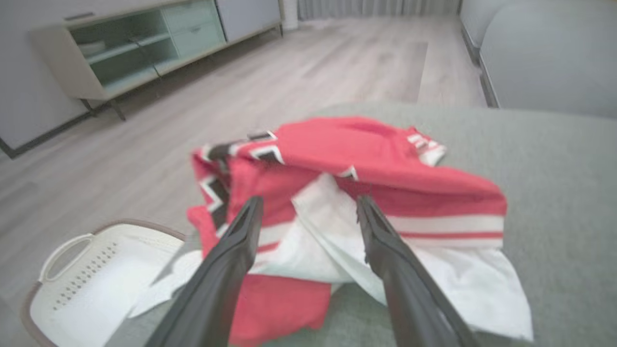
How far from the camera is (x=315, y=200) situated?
0.137 meters

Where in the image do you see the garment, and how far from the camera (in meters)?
(367,164), 0.127 meters

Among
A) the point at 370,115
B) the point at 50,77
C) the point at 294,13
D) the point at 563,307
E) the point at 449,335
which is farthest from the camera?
the point at 294,13

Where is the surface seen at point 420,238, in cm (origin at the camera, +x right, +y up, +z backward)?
(6.8, -3.3, -14.3)

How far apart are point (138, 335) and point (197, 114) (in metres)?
1.312

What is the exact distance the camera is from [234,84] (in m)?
1.570

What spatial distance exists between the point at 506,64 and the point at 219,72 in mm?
1770

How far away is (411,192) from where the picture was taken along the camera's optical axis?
0.142m

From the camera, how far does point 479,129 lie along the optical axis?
0.241 m

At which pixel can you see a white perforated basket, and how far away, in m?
(82,284), 0.475 m

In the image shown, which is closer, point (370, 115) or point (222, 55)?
point (370, 115)

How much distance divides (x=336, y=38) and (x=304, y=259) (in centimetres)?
253.7

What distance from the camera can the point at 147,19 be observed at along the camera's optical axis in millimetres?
1378

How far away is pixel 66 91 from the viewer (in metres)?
1.267

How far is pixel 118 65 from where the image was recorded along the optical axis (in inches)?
52.76

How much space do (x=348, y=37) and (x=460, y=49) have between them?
1000 mm

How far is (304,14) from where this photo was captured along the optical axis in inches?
127.47

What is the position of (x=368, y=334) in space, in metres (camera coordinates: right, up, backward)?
(0.031, -0.078, -0.121)

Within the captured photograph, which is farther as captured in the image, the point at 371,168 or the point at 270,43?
the point at 270,43
